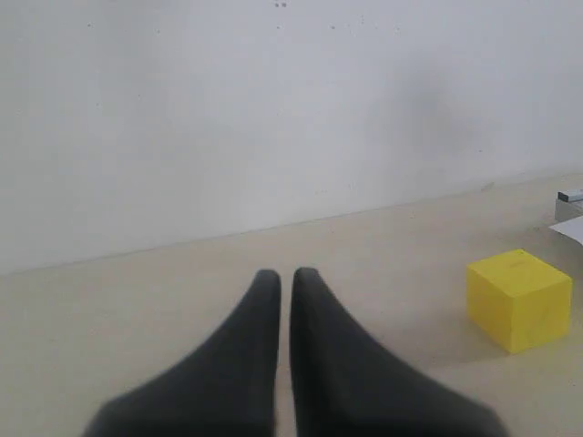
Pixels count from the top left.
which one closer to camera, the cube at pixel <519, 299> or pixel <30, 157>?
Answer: cube at pixel <519, 299>
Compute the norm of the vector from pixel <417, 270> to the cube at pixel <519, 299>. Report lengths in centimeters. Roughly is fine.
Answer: 17
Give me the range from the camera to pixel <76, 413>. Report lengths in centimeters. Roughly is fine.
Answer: 40
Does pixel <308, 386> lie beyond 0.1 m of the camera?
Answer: no
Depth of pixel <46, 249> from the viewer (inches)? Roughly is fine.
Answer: 25
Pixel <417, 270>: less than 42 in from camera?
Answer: yes
